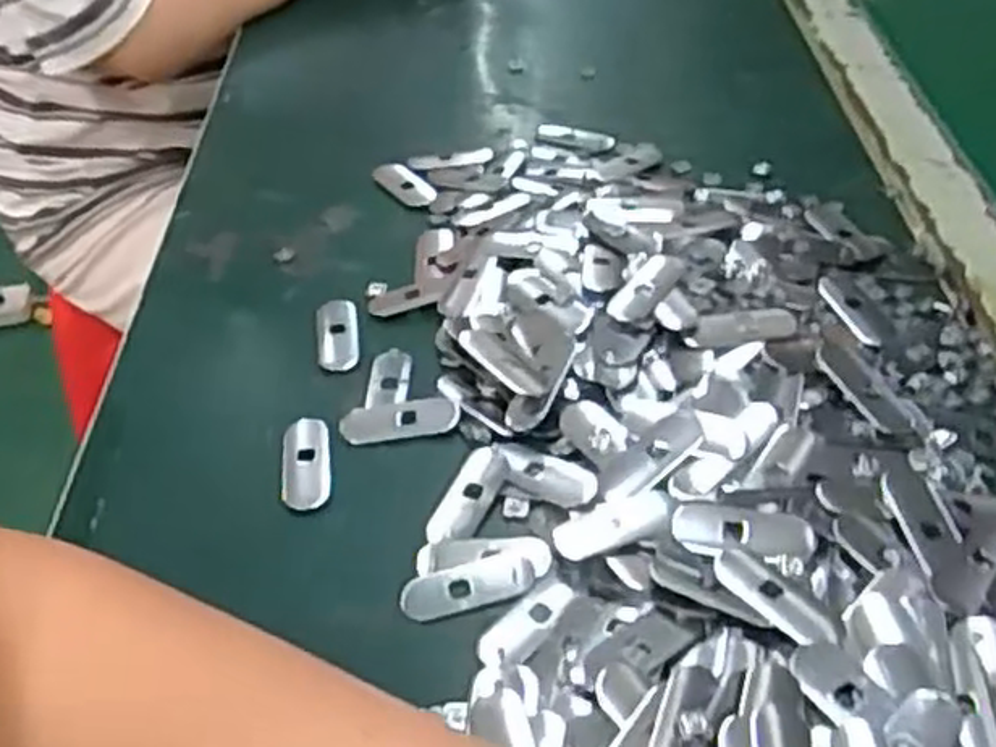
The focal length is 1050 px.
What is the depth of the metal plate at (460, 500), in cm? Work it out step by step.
Edge pixels: (496, 444), (434, 544)
Real size ≈ 4.8 cm
Size in the image = sqrt((496 - 434)^2 + (544 - 444)^2) = 118 px
Distance from the camera = focal length * real size / size in the image = 1050 * 4.8 / 118 = 42.7 cm
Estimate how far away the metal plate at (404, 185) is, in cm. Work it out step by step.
Edge pixels: (380, 165), (429, 205)
Real size ≈ 3.7 cm
Size in the image = sqrt((429 - 380)^2 + (205 - 165)^2) = 63 px
Distance from the camera = focal length * real size / size in the image = 1050 * 3.7 / 63 = 61.7 cm
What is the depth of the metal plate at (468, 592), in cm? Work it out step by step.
Edge pixels: (400, 606), (534, 569)
Real size ≈ 5.2 cm
Size in the image = sqrt((534 - 400)^2 + (606 - 569)^2) = 139 px
Distance from the camera = focal length * real size / size in the image = 1050 * 5.2 / 139 = 39.3 cm
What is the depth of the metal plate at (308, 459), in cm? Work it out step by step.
Edge pixels: (307, 418), (305, 512)
Real size ≈ 4.1 cm
Size in the image = sqrt((307 - 305)^2 + (512 - 418)^2) = 94 px
Distance from the camera = focal length * real size / size in the image = 1050 * 4.1 / 94 = 45.8 cm
